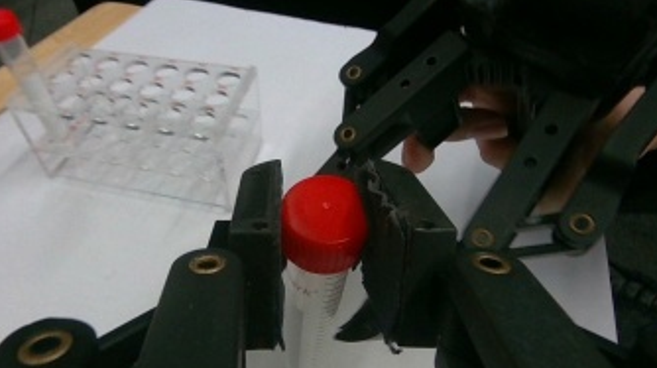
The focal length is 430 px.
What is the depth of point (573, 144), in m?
0.125
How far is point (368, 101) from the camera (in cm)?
14.8
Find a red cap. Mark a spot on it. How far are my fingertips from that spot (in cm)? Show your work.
Where the fingertips would meet: at (319, 212), depth ≈ 11.4 cm
Red cap: at (325, 221), depth ≈ 8.1 cm
Ahead = object depth − fingertip depth = 8.1 − 11.4 = -3.3 cm
Right of the fingertips ≈ -0.2 cm
Down from the fingertips ≈ 0.0 cm
Distance = √(ahead² + right² + down²) = √((-3.3)² + (-0.2)² + 0.0²) = 3.3 cm
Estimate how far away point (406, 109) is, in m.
0.142
